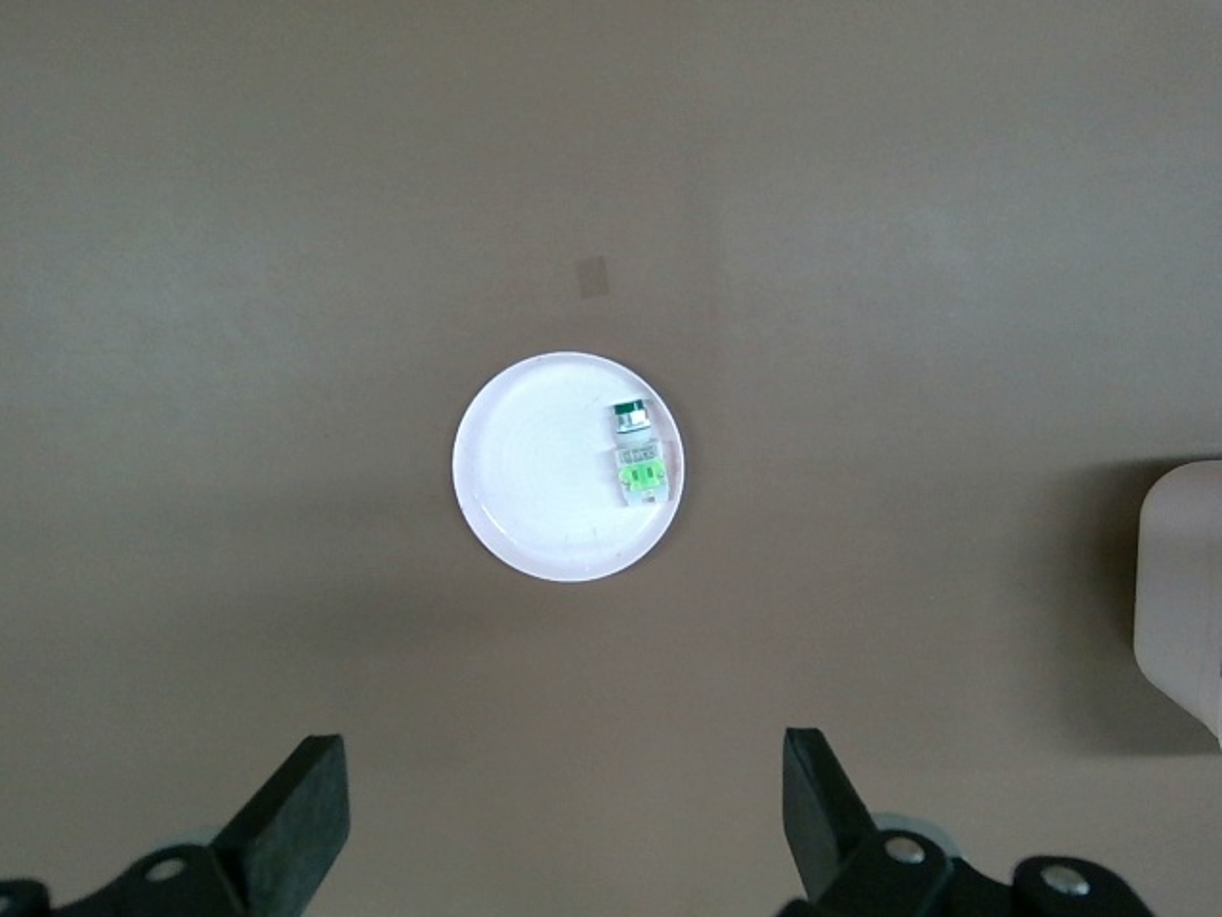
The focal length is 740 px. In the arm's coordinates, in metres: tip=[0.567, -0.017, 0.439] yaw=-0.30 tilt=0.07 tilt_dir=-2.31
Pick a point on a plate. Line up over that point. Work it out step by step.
Plate: at (537, 482)
Spot straight below the gripper: (620, 464)
Gap right in the picture ≈ -0.069 m
Gap up in the picture ≈ -0.017 m
Picture right, in the arm's axes = (cos(yaw), sin(yaw)) = (cos(-0.30), sin(-0.30)) = (0.955, -0.296)
Picture up, in the arm's axes = (-sin(yaw), cos(yaw)) = (0.296, 0.955)
Move = gap right * picture right + gap up * picture up = -0.069 * (0.955, -0.296) + (-0.017) * (0.296, 0.955) = (-0.071, 0.004) m
Target = tip + move = (0.567, -0.017) + (-0.071, 0.004) = (0.496, -0.013) m
Length of the move = sqrt((-0.071)^2 + 0.004^2) = 0.071 m
Lined up already (within 0.02 m)? 0.071 >= 0.02, so no
